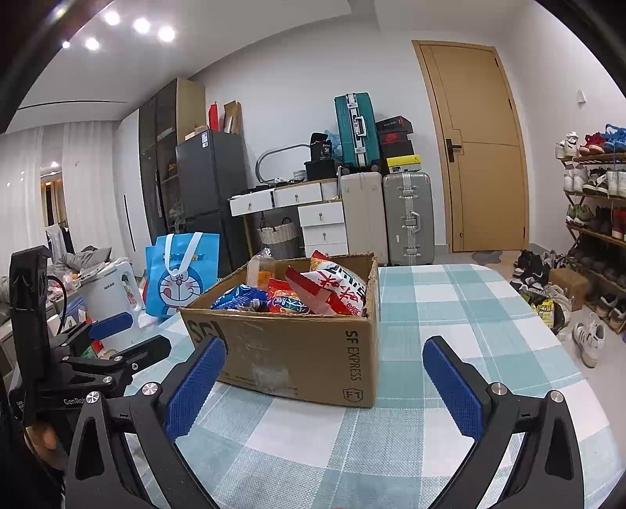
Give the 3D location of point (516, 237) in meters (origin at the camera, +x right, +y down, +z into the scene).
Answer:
(2.141, -0.379, 2.028)

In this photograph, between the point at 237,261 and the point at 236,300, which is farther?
the point at 237,261

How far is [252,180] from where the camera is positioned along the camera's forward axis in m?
2.459

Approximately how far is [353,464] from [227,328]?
164 mm

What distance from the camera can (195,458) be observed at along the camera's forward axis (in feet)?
0.475

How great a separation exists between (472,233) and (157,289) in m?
2.622

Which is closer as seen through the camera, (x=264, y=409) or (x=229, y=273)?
(x=264, y=409)

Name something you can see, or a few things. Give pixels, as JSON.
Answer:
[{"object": "floor", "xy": [611, 378]}]

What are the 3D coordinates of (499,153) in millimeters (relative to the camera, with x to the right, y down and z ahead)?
(1852, -1243, 1800)

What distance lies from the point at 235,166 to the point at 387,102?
67.34 inches

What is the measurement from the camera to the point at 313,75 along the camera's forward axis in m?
1.935

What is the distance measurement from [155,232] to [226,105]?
182.9 centimetres

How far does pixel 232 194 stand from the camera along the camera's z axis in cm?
222.2

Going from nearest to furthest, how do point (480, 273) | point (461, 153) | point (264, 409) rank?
point (264, 409), point (480, 273), point (461, 153)

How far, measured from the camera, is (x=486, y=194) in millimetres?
1991

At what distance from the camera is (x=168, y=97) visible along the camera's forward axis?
181.6 cm

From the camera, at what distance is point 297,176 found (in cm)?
207.2

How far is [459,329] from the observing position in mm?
291
